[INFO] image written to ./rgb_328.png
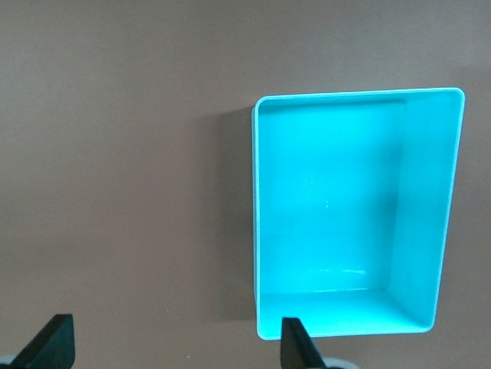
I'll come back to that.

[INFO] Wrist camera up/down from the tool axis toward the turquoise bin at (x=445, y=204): Up
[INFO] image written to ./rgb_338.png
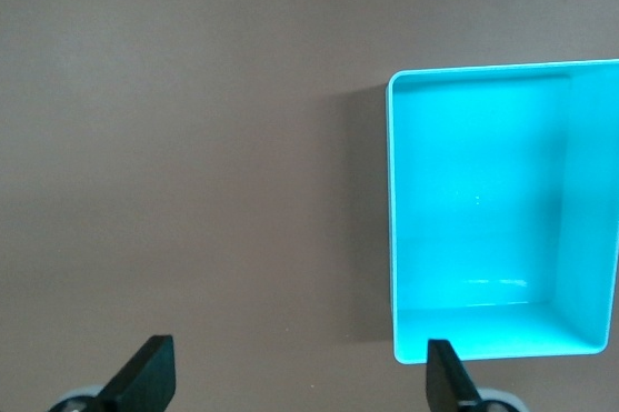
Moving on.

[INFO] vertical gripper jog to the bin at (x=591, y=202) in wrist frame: Up: 10 millimetres
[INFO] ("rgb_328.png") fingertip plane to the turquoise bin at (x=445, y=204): 269 millimetres
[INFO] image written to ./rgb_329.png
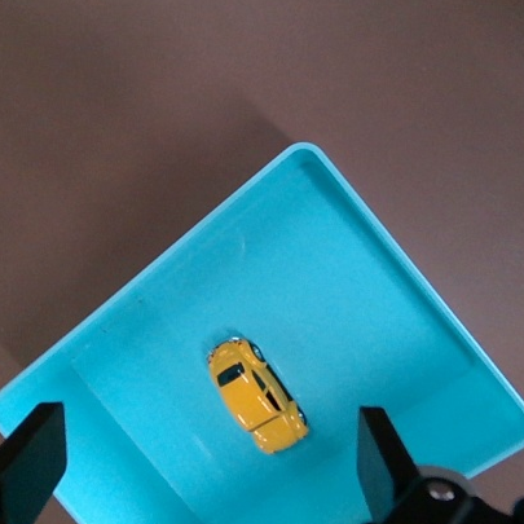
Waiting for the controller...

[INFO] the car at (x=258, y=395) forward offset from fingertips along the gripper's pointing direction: 236 millimetres
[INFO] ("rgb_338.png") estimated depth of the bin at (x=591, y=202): 481 millimetres
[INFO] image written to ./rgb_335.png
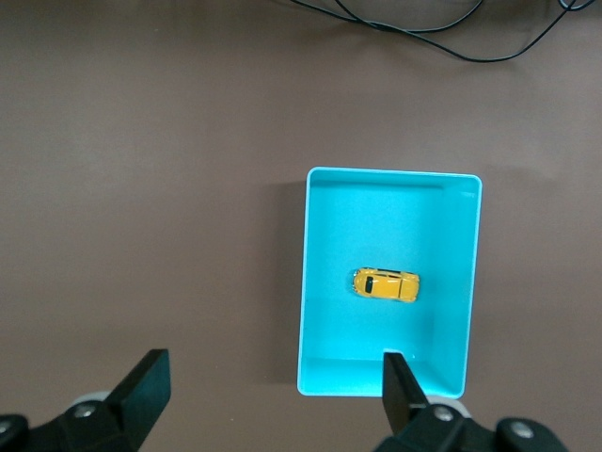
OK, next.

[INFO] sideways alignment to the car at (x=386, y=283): Right: 144 millimetres
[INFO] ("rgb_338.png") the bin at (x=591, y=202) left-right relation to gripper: Right
